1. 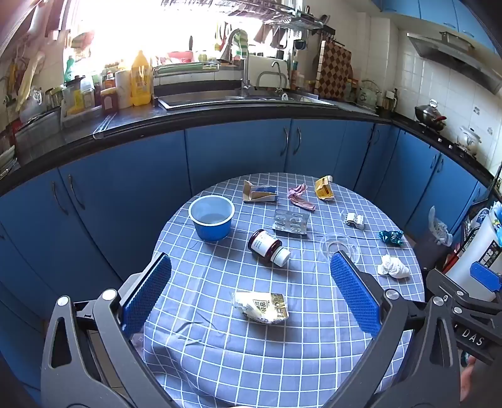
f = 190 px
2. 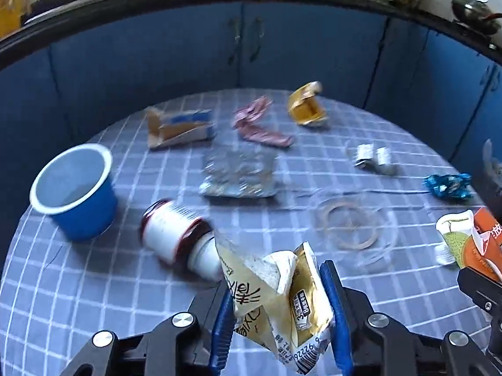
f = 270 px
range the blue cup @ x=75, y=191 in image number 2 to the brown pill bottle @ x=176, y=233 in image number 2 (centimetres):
15.3
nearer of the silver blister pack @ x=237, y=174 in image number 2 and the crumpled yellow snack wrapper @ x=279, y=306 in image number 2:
crumpled yellow snack wrapper
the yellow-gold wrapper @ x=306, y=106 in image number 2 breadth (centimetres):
4.6
